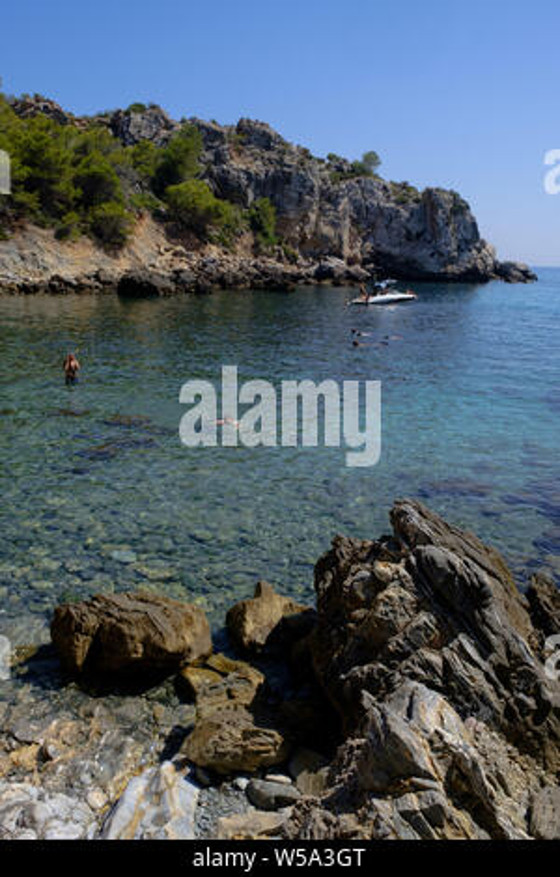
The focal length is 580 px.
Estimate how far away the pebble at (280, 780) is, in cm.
611.7
